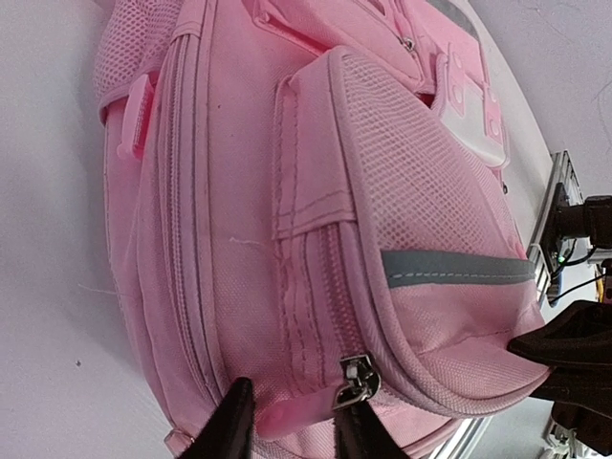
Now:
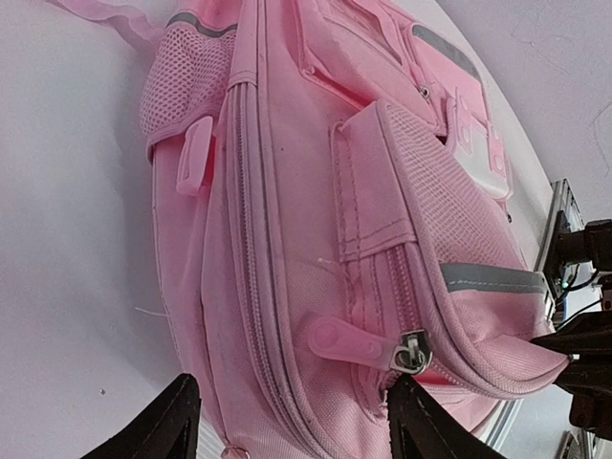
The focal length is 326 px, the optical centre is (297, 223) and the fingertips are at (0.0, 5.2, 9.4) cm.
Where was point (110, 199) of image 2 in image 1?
[71, 167]
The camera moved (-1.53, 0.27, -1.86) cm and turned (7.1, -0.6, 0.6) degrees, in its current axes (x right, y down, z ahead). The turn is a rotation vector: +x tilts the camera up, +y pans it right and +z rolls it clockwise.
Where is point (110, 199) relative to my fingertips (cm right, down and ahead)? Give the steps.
Same point in image 1: (71, 167)
Lens distortion: too large to triangulate
Estimated depth ≈ 20.6 cm
Right of the camera ≈ -13.4 cm
Down from the camera ≈ -1.7 cm
From the fingertips = (right, down, depth) − fingertips = (-13.4, -1.7, 20.6) − (0.0, 5.2, 9.4) = (-13.4, -6.9, 11.2) cm
Between the fingers? no
